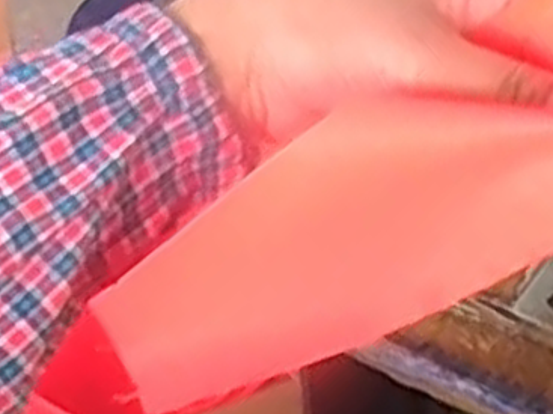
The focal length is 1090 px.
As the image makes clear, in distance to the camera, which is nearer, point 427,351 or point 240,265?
point 240,265

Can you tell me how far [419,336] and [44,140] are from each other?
17.0 centimetres

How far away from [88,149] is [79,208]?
0.02 meters

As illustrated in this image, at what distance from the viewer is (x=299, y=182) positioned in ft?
1.05

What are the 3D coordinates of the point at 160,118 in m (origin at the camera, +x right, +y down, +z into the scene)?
(-0.036, -0.027, 0.335)

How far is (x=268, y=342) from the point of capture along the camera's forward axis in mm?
336

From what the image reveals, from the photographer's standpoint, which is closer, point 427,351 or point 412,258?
point 412,258

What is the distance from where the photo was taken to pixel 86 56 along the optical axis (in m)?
0.34

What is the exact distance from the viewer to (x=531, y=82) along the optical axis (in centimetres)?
33.4

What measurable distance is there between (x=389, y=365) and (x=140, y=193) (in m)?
0.13

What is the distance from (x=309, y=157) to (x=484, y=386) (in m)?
0.13

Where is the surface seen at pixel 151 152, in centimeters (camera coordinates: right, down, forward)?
(-3.9, -1.7, 33.9)

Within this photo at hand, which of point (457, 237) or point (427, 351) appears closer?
point (457, 237)

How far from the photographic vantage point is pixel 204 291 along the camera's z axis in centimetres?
32.8

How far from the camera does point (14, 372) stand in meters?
0.32

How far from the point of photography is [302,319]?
335 mm

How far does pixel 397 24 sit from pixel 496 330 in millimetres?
142

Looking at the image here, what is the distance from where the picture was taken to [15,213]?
315mm

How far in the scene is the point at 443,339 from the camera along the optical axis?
41.5cm

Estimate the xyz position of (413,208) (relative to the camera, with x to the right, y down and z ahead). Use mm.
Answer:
(41, 0, 328)

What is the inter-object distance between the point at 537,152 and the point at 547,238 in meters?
0.03
